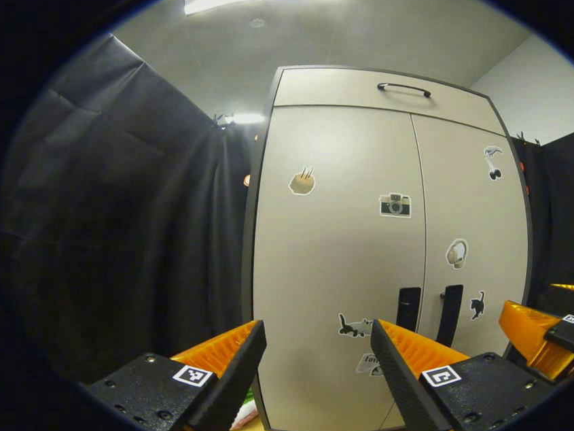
Operator: How far does the spot at (454, 357) lie from the point of view of this shot?
Robot: about 0.061 m
Operator: Give the depth of the spot at (496, 190) relative to the camera.
Robot: about 0.247 m
Operator: Report the depth value at the spot at (408, 185).
Robot: about 0.281 m
Operator: If I'm looking through this camera, how far away is the spot at (191, 126)?
Robot: about 0.823 m
Operator: camera to the spot at (293, 390) distance pls
Robot: about 0.254 m
